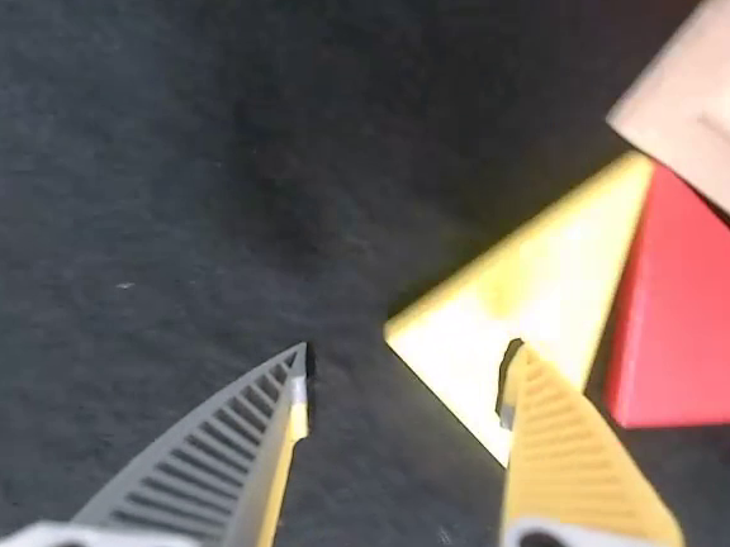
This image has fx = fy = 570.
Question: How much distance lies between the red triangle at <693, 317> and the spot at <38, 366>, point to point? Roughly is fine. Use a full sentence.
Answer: The distance separating the red triangle at <693, 317> and the spot at <38, 366> is roughly 16 centimetres.

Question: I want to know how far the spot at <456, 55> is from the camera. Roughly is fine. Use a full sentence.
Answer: From where the picture was taken, the spot at <456, 55> is about 12 centimetres away.

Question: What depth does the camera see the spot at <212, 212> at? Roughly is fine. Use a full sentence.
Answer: From where the picture was taken, the spot at <212, 212> is about 13 centimetres away.

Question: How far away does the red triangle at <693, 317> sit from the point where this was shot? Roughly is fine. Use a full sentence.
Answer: The red triangle at <693, 317> is at a depth of 14 centimetres.

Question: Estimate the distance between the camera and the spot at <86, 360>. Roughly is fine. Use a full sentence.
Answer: The z-distance from the camera to the spot at <86, 360> is 15 centimetres.

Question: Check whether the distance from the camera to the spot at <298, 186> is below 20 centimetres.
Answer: Yes

